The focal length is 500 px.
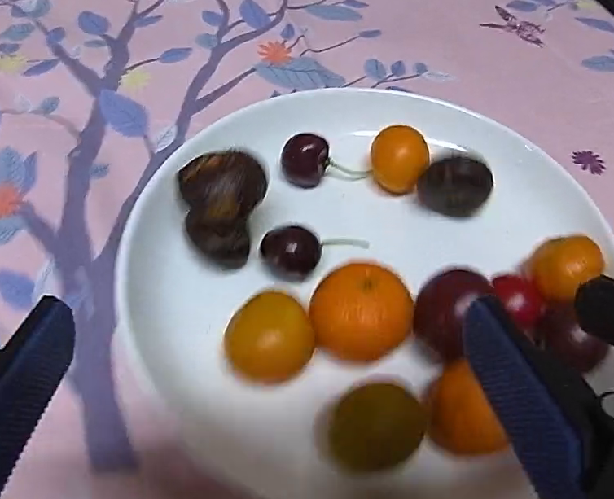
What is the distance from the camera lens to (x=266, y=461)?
0.185 metres

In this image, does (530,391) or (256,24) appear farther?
(256,24)

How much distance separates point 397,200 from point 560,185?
0.101m

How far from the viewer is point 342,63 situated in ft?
1.206

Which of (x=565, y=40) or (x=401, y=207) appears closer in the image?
(x=401, y=207)

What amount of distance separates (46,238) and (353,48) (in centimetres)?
27.7

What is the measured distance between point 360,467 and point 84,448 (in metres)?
0.116

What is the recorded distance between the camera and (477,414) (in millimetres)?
180

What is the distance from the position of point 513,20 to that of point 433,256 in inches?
13.04

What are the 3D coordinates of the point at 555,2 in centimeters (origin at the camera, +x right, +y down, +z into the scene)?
(29.8, -27.2, 48.0)

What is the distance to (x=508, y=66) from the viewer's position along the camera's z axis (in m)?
0.392

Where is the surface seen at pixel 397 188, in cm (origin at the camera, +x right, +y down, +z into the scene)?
(5.2, -3.4, 28.1)

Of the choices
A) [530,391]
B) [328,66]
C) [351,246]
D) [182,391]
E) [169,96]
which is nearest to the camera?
[530,391]

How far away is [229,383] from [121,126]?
192mm

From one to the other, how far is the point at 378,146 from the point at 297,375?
5.30 inches

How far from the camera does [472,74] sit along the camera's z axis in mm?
380

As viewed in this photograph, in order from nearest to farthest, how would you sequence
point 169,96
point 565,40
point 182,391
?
point 182,391, point 169,96, point 565,40

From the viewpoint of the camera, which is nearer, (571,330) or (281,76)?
(571,330)

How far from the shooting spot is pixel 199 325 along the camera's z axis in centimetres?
22.9

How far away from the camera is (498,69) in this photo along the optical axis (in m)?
0.388

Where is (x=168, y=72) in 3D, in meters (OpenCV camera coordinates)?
(-0.102, -0.129, 0.343)

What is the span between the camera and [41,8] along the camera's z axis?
1.272ft

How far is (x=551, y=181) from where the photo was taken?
0.276 metres
